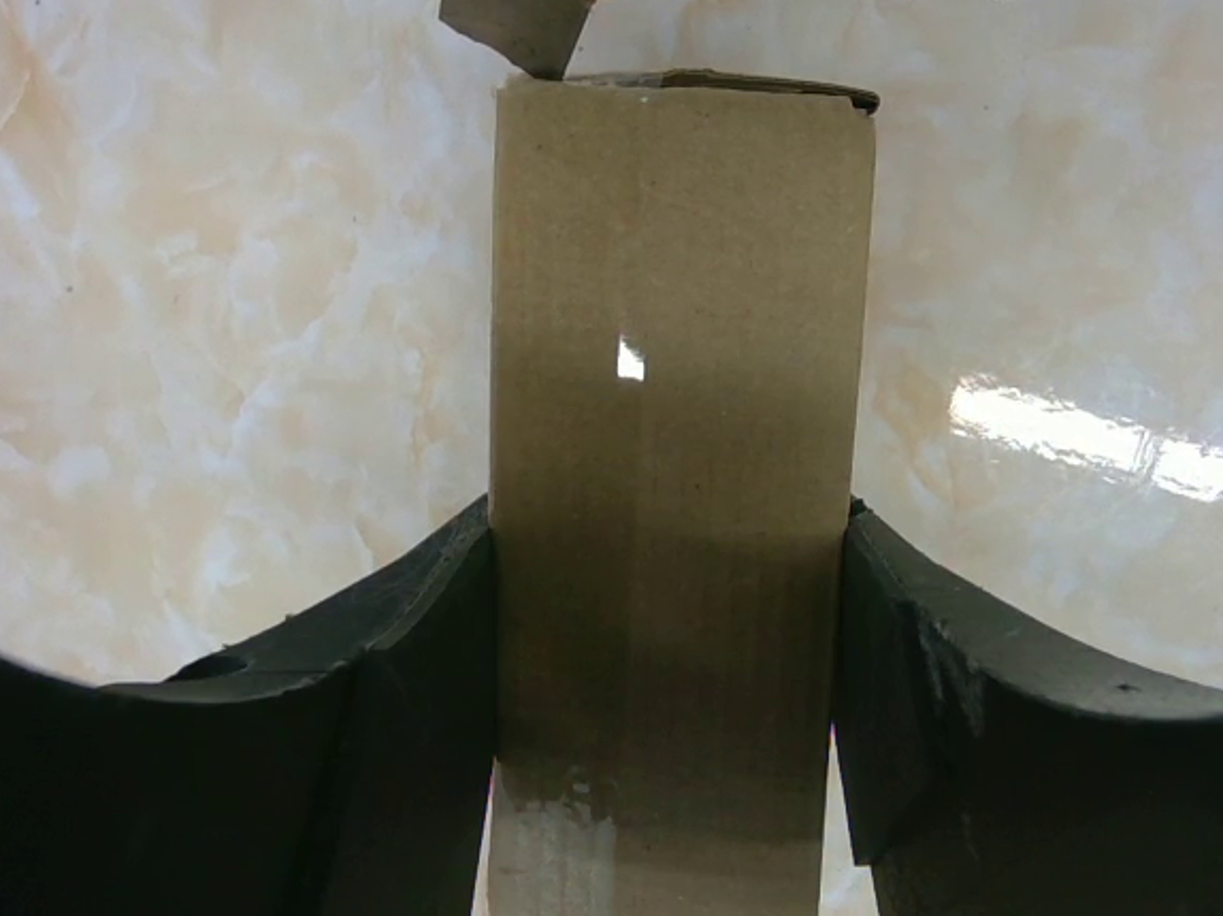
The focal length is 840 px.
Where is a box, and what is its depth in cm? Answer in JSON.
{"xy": [685, 211], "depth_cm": 11.0}
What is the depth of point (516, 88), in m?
0.110
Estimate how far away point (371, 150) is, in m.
0.223
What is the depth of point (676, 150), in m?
0.109
